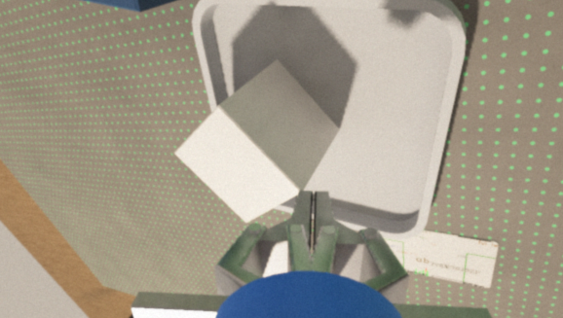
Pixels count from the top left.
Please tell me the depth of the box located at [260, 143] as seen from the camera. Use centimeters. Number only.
18.3
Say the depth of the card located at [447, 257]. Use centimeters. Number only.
26.4
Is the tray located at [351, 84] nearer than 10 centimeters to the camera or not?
No.
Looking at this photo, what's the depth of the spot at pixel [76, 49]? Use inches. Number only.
12.4
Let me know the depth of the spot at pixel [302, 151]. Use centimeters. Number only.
20.1
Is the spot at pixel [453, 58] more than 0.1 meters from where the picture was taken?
Yes.
